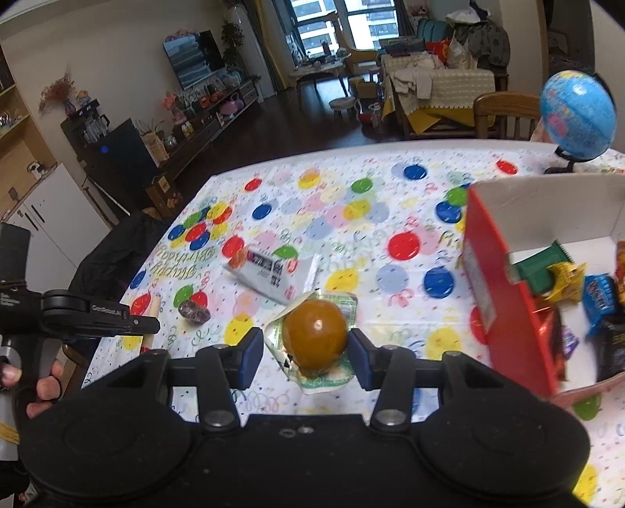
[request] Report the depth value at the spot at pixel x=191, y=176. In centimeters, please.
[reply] That's 261.4 cm.
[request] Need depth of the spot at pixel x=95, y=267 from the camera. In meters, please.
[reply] Maybe 0.550 m.
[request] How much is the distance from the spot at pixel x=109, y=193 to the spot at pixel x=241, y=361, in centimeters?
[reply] That's roughly 247.6 cm.
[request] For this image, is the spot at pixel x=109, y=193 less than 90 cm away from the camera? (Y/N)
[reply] N.
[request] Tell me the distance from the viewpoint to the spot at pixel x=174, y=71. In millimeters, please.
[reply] I'd say 2601 mm.
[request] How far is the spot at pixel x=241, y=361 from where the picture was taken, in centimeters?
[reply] It's roughly 9.9 cm from the lens.
